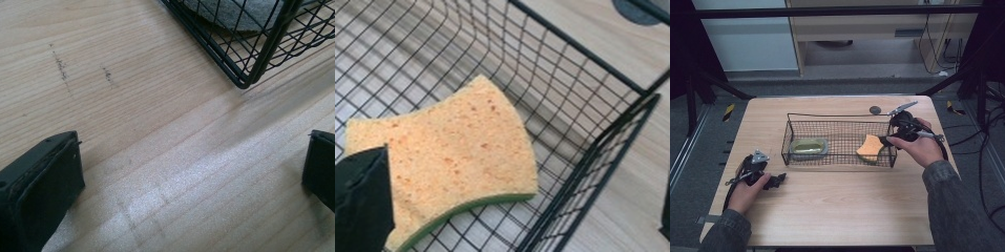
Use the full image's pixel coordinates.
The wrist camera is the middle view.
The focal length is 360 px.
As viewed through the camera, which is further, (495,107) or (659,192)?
(659,192)

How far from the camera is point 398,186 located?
7.58 inches

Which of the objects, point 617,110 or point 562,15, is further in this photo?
point 562,15

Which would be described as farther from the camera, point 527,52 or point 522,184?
point 527,52

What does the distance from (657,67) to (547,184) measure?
124 millimetres

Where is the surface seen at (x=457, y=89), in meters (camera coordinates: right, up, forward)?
(-0.030, 0.024, 0.244)

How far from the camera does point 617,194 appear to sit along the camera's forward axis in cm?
22.8

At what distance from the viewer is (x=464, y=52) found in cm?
25.4

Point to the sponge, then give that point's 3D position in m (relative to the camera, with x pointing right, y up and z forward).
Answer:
(449, 150), at (-0.030, -0.014, 0.201)

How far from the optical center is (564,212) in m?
0.21

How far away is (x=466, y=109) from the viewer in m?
0.21

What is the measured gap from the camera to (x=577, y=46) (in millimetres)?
178

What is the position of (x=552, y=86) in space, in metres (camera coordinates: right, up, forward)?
(0.034, 0.027, 0.253)

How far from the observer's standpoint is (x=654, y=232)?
22.1 centimetres

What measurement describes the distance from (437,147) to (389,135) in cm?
2.8

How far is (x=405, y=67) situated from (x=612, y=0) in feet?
0.55

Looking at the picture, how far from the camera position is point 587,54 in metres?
0.18

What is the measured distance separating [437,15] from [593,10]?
4.69 inches
